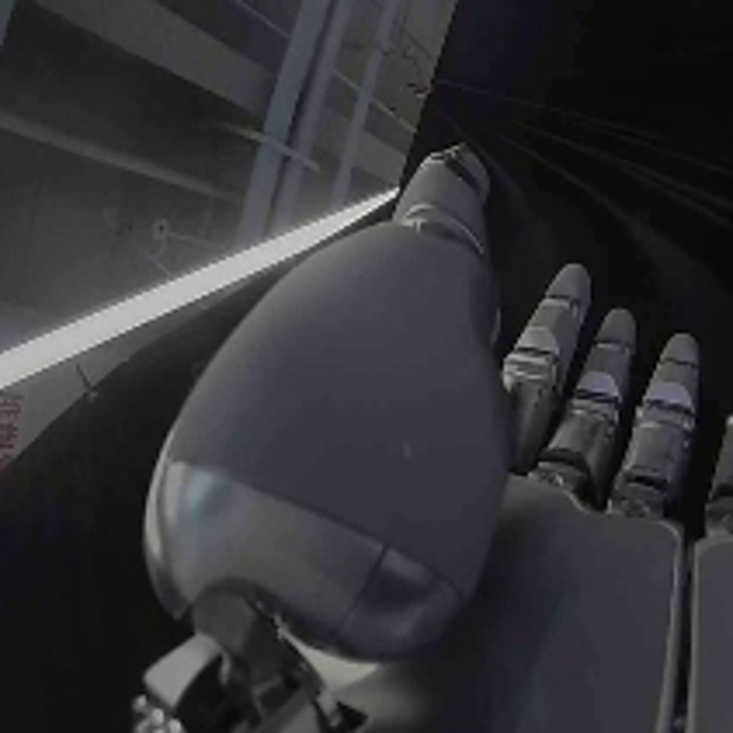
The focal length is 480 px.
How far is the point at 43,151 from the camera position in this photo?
1.997 metres

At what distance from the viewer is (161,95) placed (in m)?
2.165

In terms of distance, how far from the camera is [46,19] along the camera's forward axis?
168.0 centimetres

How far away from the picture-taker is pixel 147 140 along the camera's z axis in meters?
2.224

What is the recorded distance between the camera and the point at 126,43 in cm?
193.7

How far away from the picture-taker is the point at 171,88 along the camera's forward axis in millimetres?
2180

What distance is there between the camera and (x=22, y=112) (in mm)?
1807

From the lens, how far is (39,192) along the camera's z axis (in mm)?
2072
